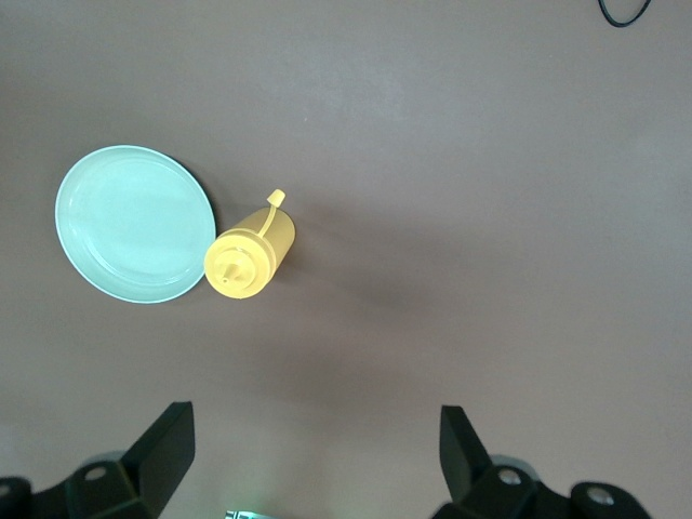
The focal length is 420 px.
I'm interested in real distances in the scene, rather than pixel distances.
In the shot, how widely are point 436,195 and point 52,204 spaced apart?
1.611ft

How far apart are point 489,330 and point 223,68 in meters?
0.476

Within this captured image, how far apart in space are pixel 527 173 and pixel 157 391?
591 mm

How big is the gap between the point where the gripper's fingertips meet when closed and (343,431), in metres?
0.500

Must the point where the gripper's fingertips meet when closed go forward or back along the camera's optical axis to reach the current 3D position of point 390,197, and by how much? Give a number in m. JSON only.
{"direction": "forward", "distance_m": 0.361}

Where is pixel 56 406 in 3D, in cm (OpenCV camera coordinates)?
(-43.4, 21.6, 61.6)

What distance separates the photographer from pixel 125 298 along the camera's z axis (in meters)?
0.543

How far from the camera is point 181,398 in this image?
0.611m

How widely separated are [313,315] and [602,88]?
453 millimetres

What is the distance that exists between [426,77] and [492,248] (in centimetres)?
22.7

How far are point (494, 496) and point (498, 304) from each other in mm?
497

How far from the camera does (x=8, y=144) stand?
20.24 inches

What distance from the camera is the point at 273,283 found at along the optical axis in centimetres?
56.0

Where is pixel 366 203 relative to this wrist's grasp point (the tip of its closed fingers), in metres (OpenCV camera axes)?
(0.033, -0.132, 0.364)

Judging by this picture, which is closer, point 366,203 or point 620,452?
point 366,203

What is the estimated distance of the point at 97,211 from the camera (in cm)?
52.6

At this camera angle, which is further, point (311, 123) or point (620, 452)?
point (620, 452)

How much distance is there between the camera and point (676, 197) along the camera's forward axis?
0.522m

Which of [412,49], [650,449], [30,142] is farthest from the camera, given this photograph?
[650,449]

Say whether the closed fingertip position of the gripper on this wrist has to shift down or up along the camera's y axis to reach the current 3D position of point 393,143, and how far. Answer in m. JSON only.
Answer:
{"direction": "up", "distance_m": 0.203}

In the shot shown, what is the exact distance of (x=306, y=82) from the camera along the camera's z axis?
49.0cm

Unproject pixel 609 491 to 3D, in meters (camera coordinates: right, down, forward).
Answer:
(0.060, 0.053, 0.095)

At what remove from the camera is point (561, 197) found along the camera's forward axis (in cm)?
52.3

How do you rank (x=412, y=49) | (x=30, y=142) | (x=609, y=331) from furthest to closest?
(x=609, y=331) → (x=30, y=142) → (x=412, y=49)

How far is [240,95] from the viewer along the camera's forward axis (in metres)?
0.495

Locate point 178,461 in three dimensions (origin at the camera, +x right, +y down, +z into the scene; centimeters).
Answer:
(-5.6, 6.6, 13.7)
